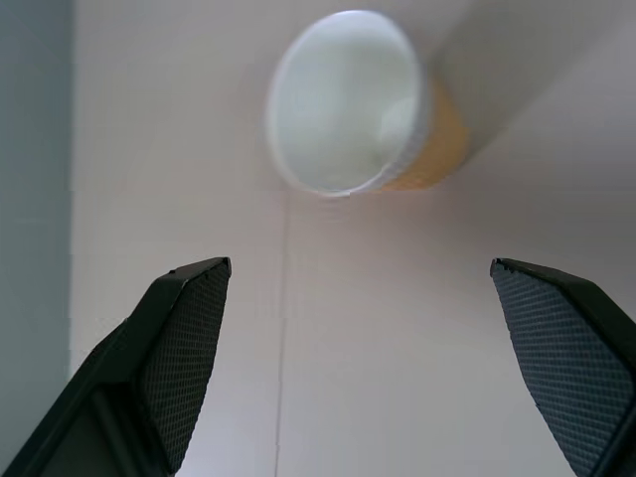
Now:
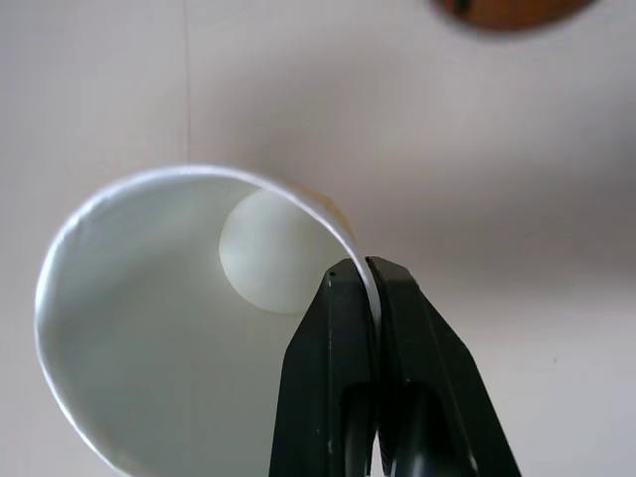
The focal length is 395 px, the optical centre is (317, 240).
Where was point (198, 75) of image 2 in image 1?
out of view
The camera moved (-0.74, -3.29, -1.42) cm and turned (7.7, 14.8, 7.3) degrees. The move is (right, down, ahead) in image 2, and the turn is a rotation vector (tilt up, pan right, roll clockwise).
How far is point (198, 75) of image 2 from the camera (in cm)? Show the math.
Same point in image 1: out of view, so can't triangulate
Depth by eye ≈ 29.7 cm
